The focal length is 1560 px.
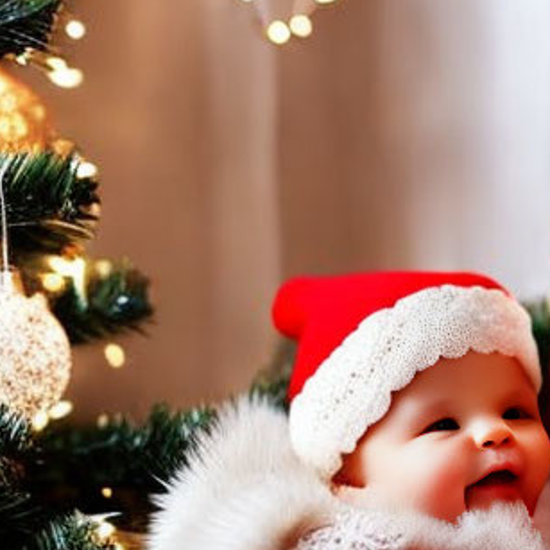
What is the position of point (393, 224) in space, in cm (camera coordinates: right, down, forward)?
(12, -5, 158)

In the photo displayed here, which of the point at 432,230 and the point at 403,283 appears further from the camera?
the point at 432,230

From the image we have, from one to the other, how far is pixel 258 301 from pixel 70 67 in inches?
12.3

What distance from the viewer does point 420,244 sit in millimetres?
1579

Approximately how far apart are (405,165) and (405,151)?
0.01m

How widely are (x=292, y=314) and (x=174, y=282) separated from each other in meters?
0.54

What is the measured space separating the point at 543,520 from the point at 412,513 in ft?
0.41

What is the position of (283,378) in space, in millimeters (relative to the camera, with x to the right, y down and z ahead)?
(8, 87, 1331)

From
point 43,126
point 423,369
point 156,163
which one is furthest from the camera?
point 156,163

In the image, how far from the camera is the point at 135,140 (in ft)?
4.94

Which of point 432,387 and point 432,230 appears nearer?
point 432,387

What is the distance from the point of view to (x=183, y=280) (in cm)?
156

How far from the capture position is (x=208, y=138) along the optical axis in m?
1.55

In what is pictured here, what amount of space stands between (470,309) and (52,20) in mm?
335

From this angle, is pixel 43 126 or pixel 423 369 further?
pixel 43 126

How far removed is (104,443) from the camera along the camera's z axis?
120 cm

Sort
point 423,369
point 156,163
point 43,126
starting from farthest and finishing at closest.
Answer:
1. point 156,163
2. point 43,126
3. point 423,369

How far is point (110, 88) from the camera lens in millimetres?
1482

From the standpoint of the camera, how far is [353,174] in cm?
158

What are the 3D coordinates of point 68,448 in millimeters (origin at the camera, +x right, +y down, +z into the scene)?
(-156, 131, 1203)

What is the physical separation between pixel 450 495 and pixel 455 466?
2 cm

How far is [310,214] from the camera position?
5.23 ft

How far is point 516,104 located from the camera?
1523mm
